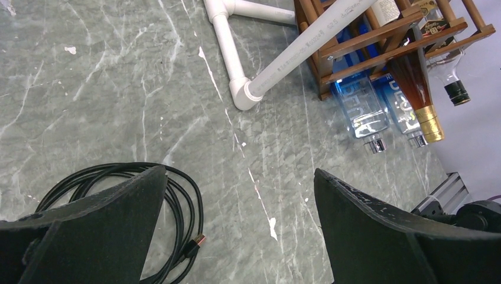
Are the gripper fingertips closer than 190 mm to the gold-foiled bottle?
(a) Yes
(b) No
b
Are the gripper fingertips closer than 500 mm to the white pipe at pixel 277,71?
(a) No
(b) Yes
b
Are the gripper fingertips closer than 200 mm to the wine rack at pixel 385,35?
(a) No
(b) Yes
a
